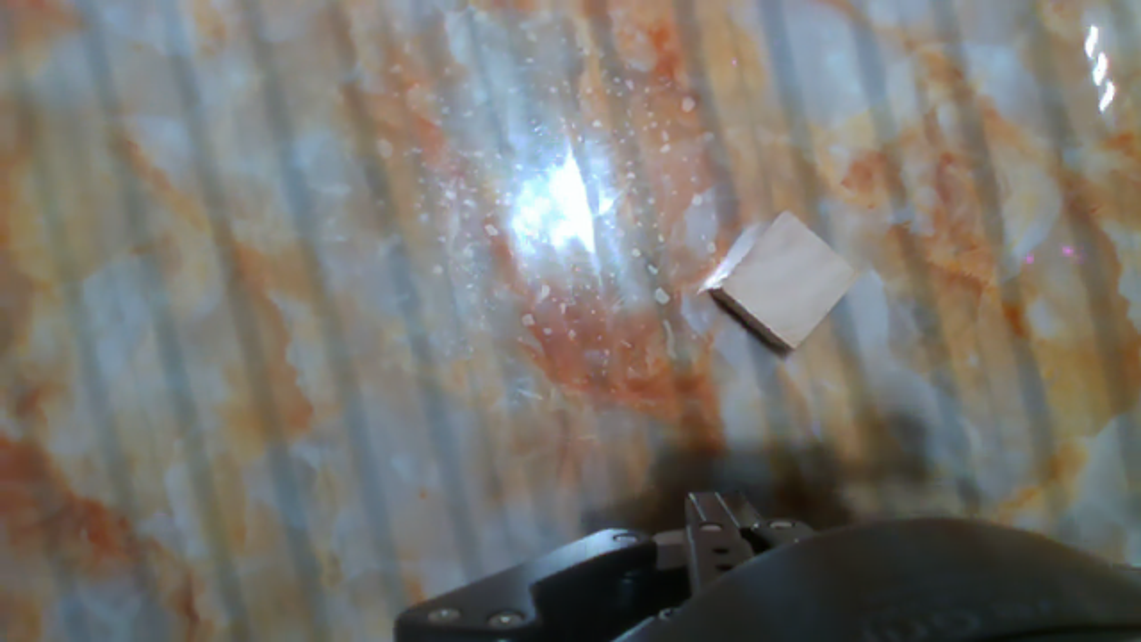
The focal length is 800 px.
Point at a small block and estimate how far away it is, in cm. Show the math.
Location: (790, 279)
Endpoints: (749, 324), (822, 241)
Span in pixels = √((822 − 749)² + (324 − 241)²) = 111 px
True span ≈ 5.3 cm
Distance = focal length × true span / span in pixels = 800 × 5.3 / 111 = 38.2 cm
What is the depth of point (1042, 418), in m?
0.438
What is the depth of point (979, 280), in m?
0.436
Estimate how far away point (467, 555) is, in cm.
44.8
